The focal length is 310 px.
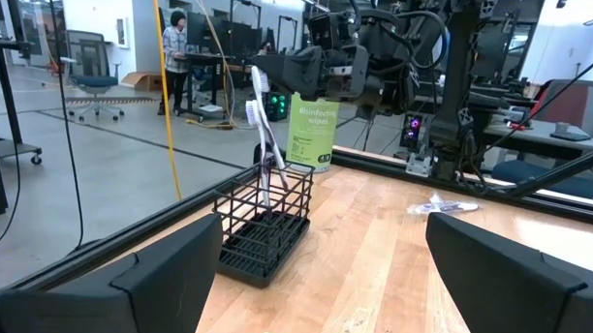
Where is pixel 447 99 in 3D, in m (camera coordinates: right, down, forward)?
(0.308, -0.137, 0.640)

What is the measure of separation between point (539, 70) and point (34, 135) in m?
5.83

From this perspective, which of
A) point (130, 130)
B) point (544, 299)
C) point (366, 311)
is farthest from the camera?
point (130, 130)

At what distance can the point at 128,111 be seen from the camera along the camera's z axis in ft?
14.68

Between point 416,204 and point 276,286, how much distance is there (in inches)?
14.31

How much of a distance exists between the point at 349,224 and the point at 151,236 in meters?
0.29

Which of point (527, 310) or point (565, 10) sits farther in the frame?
point (565, 10)

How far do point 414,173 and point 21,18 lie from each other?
9.731 ft

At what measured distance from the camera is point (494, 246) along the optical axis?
78 millimetres

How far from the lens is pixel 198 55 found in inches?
152.37

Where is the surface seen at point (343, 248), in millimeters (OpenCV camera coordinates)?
(66, 115, 441)

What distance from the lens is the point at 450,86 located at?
2.059 ft

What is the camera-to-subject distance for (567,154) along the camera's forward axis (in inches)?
42.14

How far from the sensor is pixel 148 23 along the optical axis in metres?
5.45

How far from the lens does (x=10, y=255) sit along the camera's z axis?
150.3 centimetres

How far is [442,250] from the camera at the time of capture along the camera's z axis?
0.10 meters
